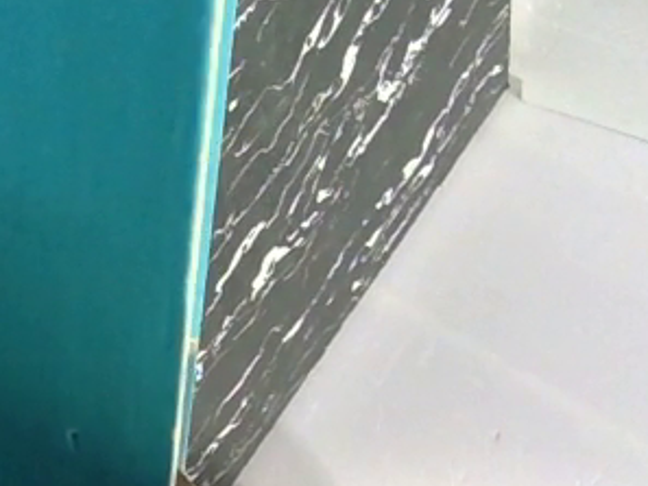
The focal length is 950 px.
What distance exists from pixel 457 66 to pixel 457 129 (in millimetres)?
97

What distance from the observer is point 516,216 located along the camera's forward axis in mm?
939

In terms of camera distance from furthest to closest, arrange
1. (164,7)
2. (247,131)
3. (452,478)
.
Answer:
(452,478), (247,131), (164,7)

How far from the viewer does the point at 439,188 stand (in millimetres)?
952

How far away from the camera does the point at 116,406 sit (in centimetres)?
7.2

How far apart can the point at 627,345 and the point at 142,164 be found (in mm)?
872

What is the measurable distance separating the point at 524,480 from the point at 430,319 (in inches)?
6.50

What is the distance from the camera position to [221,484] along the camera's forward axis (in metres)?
0.809

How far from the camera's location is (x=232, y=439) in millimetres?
768

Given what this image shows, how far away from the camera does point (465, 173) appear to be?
955mm

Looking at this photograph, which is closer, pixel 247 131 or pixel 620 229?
pixel 247 131

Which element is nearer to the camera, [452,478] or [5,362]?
[5,362]

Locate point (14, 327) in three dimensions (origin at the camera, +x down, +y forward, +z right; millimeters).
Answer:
(6, 66, -22)

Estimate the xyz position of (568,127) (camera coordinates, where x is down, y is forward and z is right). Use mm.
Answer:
(-101, 956, 213)

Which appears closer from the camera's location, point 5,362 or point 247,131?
point 5,362

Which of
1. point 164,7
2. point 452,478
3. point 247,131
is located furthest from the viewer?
point 452,478

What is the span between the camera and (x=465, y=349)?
903 millimetres

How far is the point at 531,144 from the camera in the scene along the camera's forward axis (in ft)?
3.147

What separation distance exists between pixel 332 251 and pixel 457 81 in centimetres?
16.6

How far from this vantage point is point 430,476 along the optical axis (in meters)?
0.870

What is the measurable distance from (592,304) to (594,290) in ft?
0.040

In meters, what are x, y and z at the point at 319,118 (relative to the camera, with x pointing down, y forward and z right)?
(-0.073, 0.596, -0.006)

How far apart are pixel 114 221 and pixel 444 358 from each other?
33.80 inches
